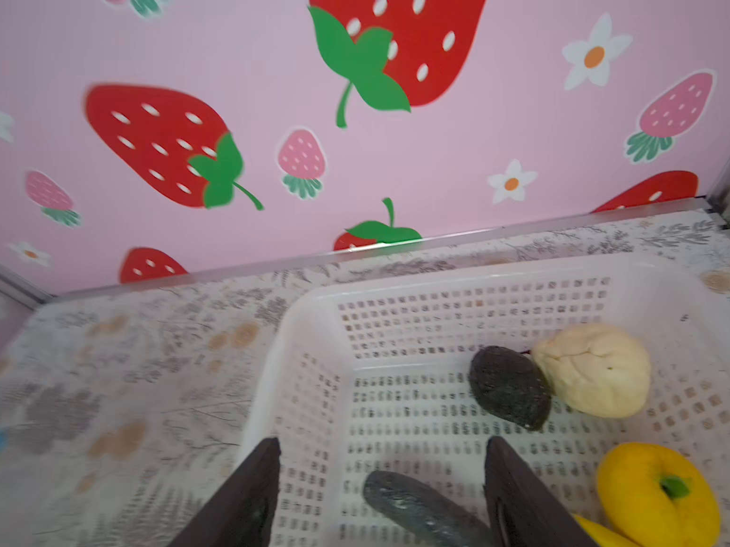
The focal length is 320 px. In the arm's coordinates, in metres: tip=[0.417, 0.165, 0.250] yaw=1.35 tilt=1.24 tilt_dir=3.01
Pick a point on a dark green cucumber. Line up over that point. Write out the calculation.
Dark green cucumber: at (419, 505)
Where the gripper would land: (442, 540)
Error right in the picture ≈ -0.016 m
Error up in the picture ≈ 0.020 m
Picture right, in the arm's axes = (cos(yaw), sin(yaw)) = (cos(1.35), sin(1.35)) = (0.219, 0.976)
Picture up, in the arm's axes = (-sin(yaw), cos(yaw)) = (-0.976, 0.219)
Move = error right * picture right + error up * picture up = -0.016 * (0.219, 0.976) + 0.020 * (-0.976, 0.219) = (-0.023, -0.011) m
Target = tip + move = (0.417, 0.165) + (-0.023, -0.011) = (0.394, 0.154) m
Distance to move = sqrt((-0.023)^2 + (-0.011)^2) = 0.025 m
Lined up already (within 0.02 m)? 0.025 >= 0.02, so no
